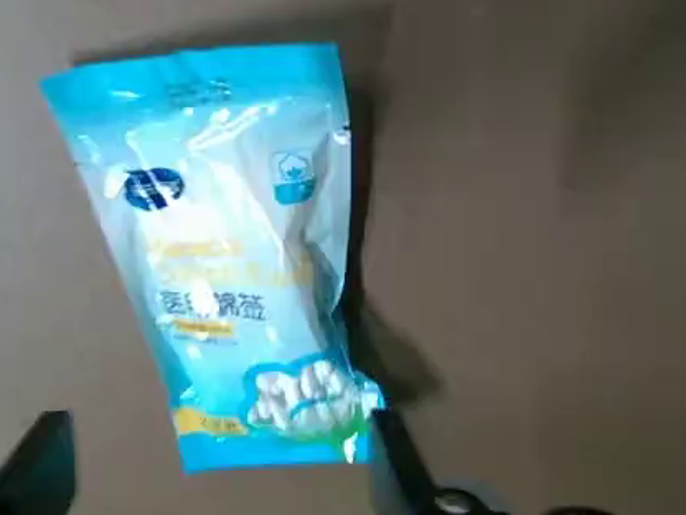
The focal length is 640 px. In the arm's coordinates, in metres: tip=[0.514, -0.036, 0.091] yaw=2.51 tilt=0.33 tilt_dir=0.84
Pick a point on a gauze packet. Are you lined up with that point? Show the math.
Gauze packet: pixel (213, 151)
Going straight down, the gripper lands at: (244, 270)
Gap right in the image: about -0.010 m
Gap up in the image: about 0.042 m
Image right, in the arm's axes = (cos(yaw), sin(yaw)) = (cos(2.51), sin(2.51)) = (-0.807, 0.590)
Image up, in the arm's axes = (-sin(yaw), cos(yaw)) = (-0.590, -0.807)
Move = gap right * image right + gap up * image up = -0.010 * (-0.807, 0.590) + 0.042 * (-0.590, -0.807) = (-0.017, -0.040) m
New position = tip + move = (0.514, -0.036) + (-0.017, -0.040) = (0.497, -0.076) m
Length of the move = sqrt((-0.017)^2 + (-0.040)^2) = 0.043 m
Lined up (within 0.02 m)? 0.043 >= 0.02, so no
